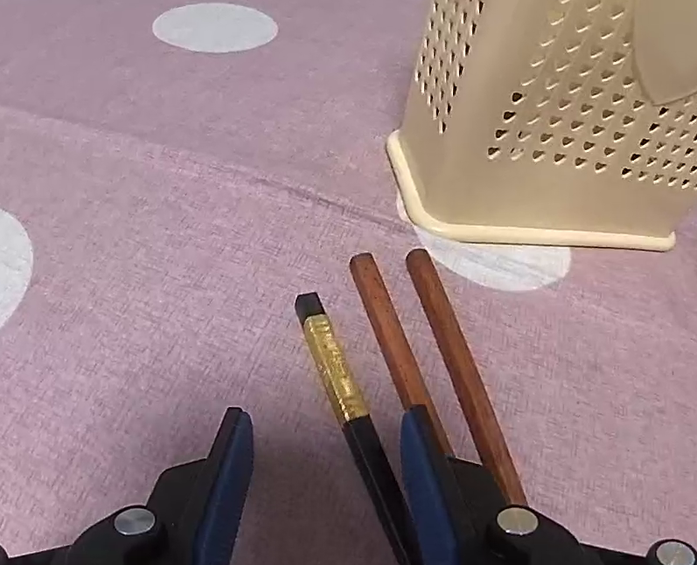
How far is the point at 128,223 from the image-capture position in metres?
0.17

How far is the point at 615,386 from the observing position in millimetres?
159

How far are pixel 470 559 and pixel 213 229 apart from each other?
131mm

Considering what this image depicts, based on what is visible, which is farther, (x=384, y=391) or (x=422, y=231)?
(x=422, y=231)

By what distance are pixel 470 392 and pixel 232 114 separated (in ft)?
0.48

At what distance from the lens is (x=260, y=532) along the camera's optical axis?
0.11 meters

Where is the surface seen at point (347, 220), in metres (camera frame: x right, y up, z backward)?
(0.000, 0.021, -0.184)

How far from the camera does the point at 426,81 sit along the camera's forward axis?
0.596 ft

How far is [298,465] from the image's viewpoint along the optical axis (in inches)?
4.97

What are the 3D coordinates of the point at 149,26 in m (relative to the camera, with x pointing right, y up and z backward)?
(-0.108, 0.142, -0.257)

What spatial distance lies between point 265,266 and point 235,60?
0.439 feet

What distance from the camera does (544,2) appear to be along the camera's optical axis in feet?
0.39

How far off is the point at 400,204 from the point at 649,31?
4.20 inches

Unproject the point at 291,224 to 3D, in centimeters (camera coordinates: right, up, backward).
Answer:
(-1.9, 1.9, -17.8)

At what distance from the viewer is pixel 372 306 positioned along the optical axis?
0.16m

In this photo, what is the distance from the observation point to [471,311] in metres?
0.17

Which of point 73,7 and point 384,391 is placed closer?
point 384,391

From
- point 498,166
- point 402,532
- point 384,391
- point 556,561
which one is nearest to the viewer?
point 556,561

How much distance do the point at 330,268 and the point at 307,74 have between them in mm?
123

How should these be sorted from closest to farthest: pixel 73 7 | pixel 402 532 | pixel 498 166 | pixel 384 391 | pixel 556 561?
pixel 556 561
pixel 402 532
pixel 384 391
pixel 498 166
pixel 73 7

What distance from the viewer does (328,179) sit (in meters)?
0.20

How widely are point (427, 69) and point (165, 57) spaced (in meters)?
0.14

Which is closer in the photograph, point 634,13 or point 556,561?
point 556,561
